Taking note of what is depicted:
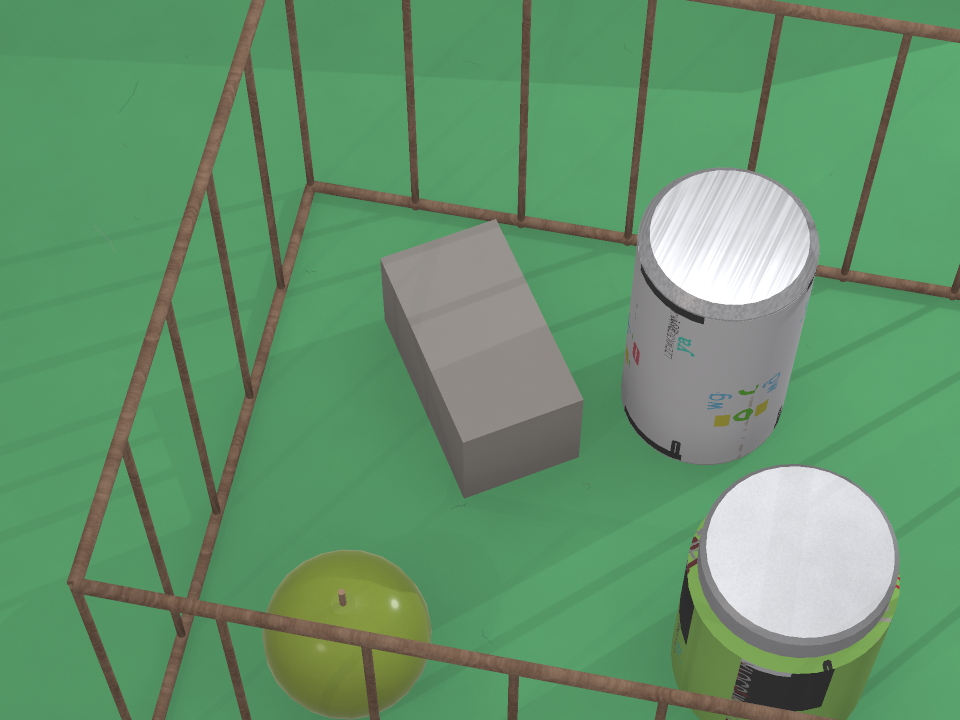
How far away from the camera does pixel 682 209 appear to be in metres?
0.82

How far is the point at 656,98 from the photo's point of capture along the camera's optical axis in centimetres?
99.1

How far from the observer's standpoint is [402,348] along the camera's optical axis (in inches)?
36.04

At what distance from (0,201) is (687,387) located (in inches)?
12.55

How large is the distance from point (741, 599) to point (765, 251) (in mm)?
130

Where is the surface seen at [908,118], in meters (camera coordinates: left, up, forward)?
(-0.189, 0.106, 0.986)

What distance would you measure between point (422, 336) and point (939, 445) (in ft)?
0.71

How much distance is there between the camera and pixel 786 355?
2.764 feet

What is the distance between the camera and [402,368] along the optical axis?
92.3 cm

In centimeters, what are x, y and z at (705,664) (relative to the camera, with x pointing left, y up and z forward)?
(-8.1, -10.9, 80.0)

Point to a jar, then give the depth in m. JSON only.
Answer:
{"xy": [787, 593], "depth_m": 0.762}

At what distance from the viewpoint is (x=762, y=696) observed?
0.79 meters

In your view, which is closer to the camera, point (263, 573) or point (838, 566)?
point (838, 566)

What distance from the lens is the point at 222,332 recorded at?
93.2 cm

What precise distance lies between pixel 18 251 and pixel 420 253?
18.2 cm

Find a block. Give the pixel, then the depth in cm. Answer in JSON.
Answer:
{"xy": [481, 358], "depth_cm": 87.0}

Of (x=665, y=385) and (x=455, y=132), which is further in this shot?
(x=455, y=132)

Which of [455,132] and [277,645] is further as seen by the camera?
[455,132]

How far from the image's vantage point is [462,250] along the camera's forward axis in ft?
2.94
